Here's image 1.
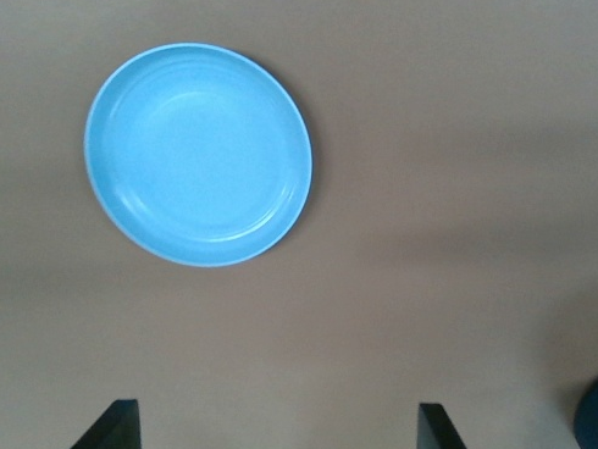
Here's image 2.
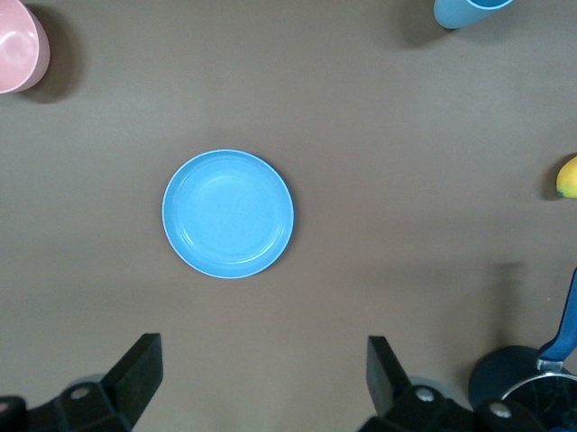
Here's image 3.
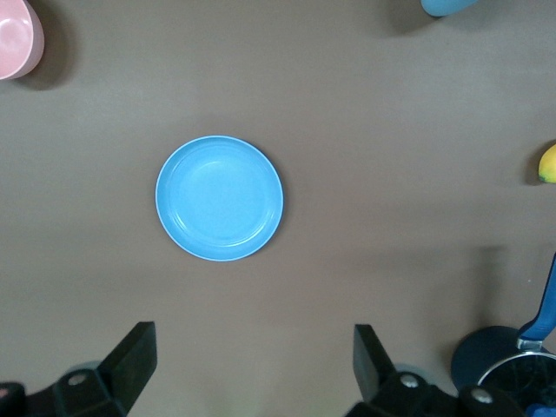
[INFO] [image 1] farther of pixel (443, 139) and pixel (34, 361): pixel (34, 361)
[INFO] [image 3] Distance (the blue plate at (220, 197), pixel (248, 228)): 2.7 inches
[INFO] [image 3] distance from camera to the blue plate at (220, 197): 21.3 inches
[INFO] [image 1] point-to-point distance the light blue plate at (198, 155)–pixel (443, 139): 8.8 inches
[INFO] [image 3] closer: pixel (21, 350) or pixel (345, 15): pixel (345, 15)
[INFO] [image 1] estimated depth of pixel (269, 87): 16.0 inches
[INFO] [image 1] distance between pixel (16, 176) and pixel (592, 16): 21.0 inches
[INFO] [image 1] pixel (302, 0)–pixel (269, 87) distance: 2.9 inches
